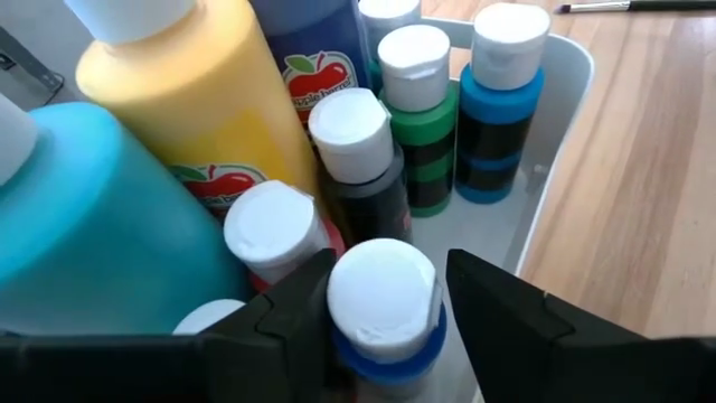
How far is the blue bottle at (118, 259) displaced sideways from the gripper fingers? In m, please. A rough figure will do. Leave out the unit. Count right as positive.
-0.06
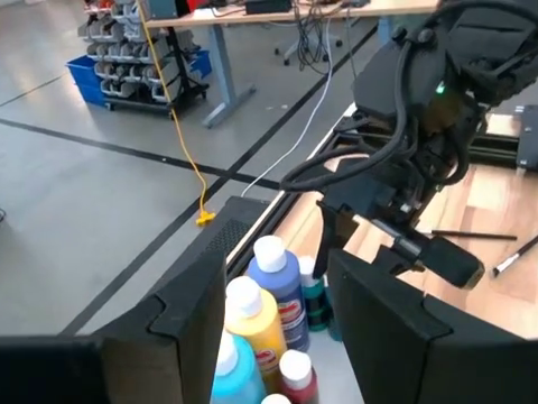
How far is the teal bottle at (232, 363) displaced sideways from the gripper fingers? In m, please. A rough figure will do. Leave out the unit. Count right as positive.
-0.02
